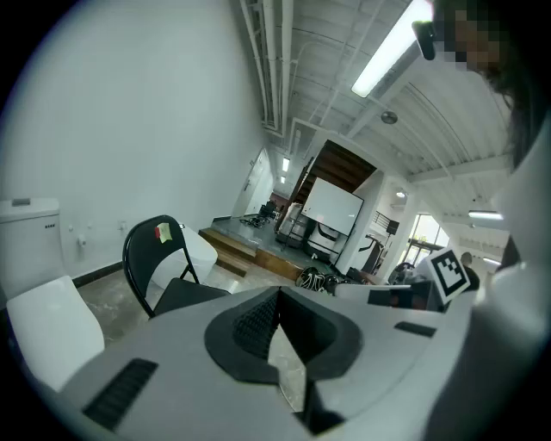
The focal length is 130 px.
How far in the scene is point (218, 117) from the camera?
1244 millimetres

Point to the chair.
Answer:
(158, 270)

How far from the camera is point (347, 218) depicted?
2803mm

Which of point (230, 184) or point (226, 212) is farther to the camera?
point (226, 212)

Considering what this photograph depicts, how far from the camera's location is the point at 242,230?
290.4 cm

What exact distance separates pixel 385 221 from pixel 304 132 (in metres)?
3.758

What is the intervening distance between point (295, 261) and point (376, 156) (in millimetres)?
2587

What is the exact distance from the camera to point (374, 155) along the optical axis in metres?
2.023

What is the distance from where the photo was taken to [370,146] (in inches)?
79.00

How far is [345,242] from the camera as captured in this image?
2824 millimetres

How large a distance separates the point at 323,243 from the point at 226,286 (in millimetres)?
2482

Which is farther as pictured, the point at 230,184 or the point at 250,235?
the point at 250,235

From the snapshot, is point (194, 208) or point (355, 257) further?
point (355, 257)

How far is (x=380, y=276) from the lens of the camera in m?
2.383

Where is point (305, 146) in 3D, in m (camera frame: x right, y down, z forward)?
(0.737, -2.053, 3.255)

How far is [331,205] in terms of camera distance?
9.206ft

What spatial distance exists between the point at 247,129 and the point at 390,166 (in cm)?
286.8

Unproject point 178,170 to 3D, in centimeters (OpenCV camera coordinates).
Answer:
(-102.9, -53.2, 110.3)
